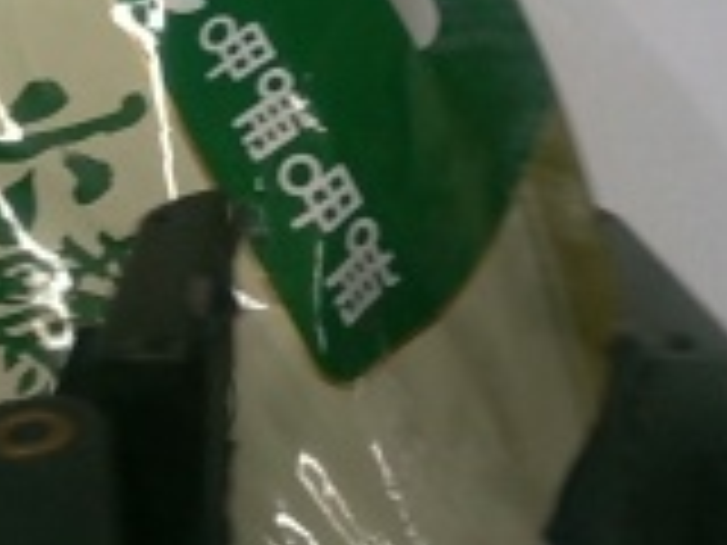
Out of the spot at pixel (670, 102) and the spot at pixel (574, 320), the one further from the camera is the spot at pixel (670, 102).
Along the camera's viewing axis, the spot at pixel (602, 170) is 12.6 centimetres out.
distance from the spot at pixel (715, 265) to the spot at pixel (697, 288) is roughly 0.4 centimetres
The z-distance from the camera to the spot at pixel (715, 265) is 12.1 centimetres.
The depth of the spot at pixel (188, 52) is 12.9 centimetres.
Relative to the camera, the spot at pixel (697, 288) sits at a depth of 12.1 centimetres.
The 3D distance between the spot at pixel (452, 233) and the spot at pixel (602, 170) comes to 2.5 centimetres.
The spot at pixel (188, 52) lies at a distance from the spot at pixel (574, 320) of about 6.9 centimetres.
